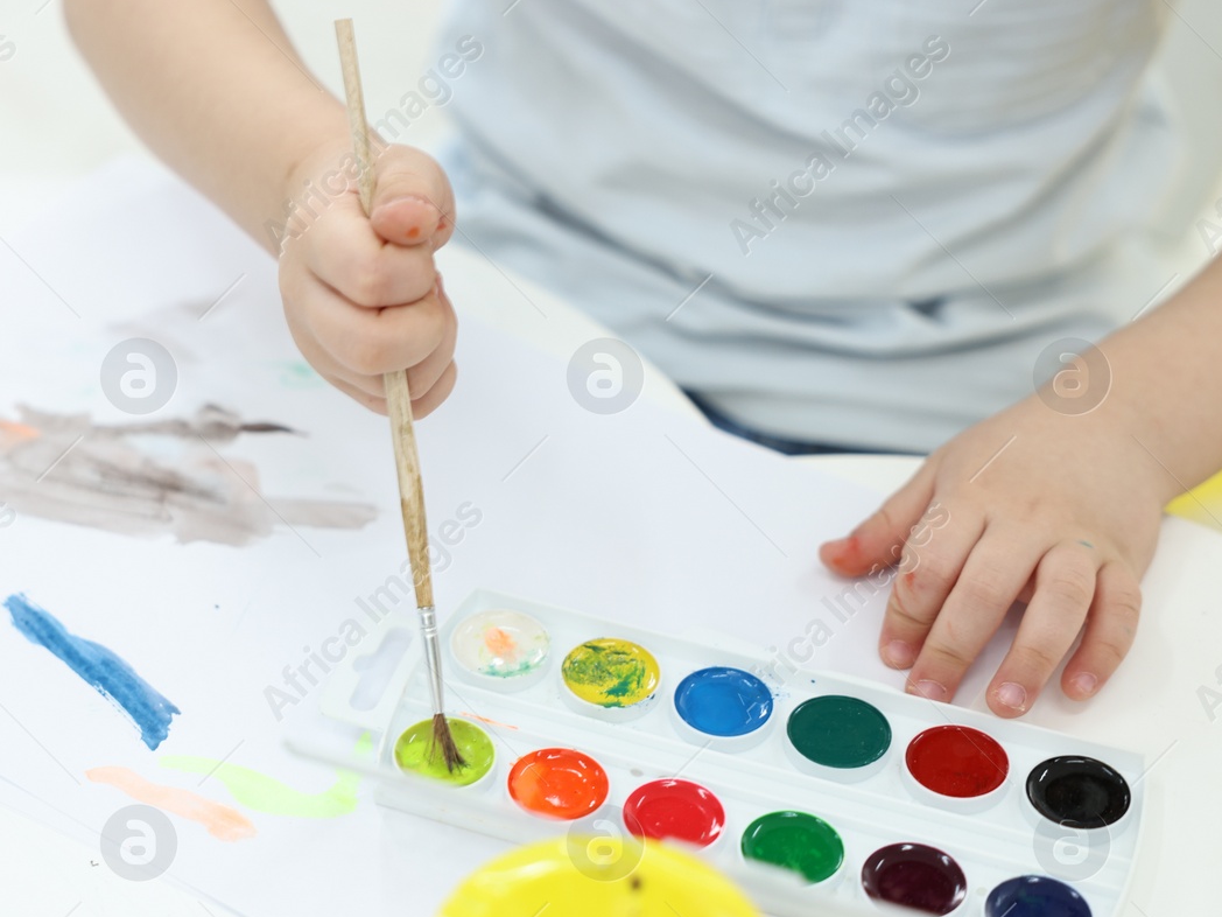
Query: Check the length of the paintbrush.
Result: It measures roughly 17.3 centimetres.
Query: Before I go further, how long is the white watercolor palette @ (770,785)?
Result: About 18.8 centimetres.
Query: Can you estimate how far the white watercolor palette @ (770,785) is from the sheet of paper @ (202,560)?
Result: The distance is about 16.0 centimetres.
